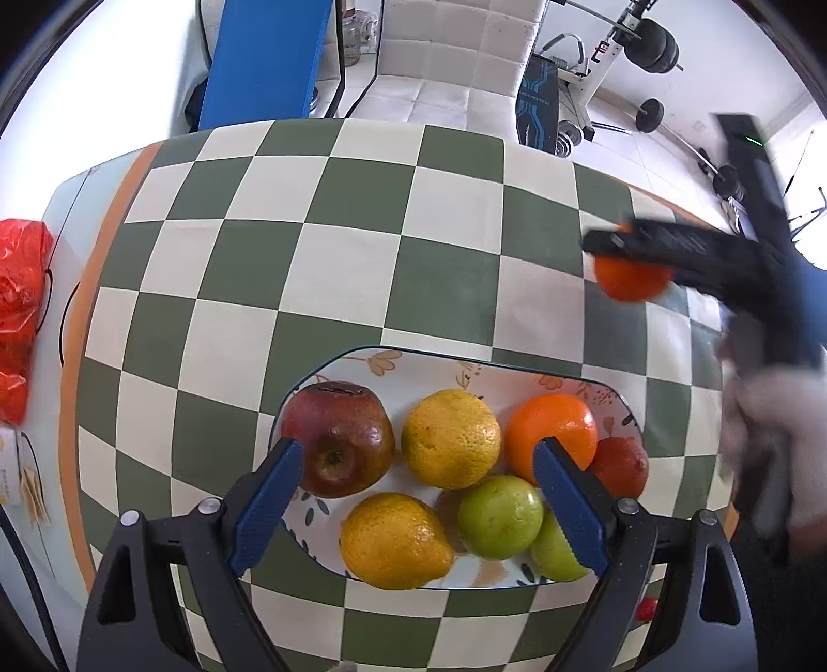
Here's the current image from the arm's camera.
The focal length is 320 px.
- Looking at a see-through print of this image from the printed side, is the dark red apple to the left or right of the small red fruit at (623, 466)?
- left
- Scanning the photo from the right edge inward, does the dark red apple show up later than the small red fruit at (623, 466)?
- yes
